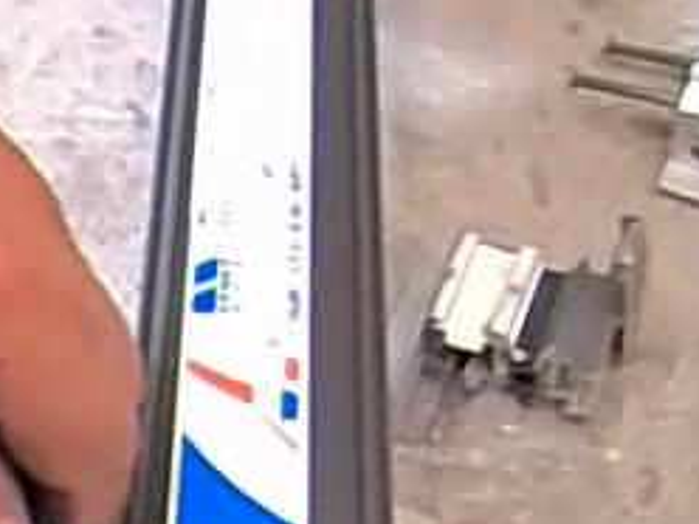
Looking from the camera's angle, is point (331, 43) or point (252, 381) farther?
point (331, 43)

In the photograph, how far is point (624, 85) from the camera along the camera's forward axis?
1.926ft

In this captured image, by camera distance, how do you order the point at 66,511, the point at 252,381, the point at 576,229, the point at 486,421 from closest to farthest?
1. the point at 66,511
2. the point at 252,381
3. the point at 486,421
4. the point at 576,229

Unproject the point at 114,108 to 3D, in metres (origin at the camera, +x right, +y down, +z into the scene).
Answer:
(-0.088, -0.057, 0.618)

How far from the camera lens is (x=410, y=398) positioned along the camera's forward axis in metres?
0.505

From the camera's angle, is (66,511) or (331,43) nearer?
(66,511)

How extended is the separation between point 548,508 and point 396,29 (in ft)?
0.727

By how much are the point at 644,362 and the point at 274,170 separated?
0.148 metres

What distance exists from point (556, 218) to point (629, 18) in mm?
115

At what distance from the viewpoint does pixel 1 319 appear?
1.050ft

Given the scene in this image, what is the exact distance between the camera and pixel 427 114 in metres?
0.602

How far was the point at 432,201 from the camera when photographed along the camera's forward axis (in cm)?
57.0

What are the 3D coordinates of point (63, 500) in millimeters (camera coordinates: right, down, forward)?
(-58, 48, 339)

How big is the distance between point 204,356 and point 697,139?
0.234 meters

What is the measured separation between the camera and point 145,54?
0.640 meters

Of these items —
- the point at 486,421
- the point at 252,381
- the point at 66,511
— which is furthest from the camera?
the point at 486,421

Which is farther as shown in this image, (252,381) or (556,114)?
(556,114)

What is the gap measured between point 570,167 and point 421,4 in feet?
0.362

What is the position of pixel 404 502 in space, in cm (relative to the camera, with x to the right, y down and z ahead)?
(1.5, 6.9, 48.4)

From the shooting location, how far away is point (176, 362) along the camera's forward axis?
1.250ft

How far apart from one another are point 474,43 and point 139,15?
0.133 metres

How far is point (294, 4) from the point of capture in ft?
1.561

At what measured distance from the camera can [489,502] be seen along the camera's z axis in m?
0.480
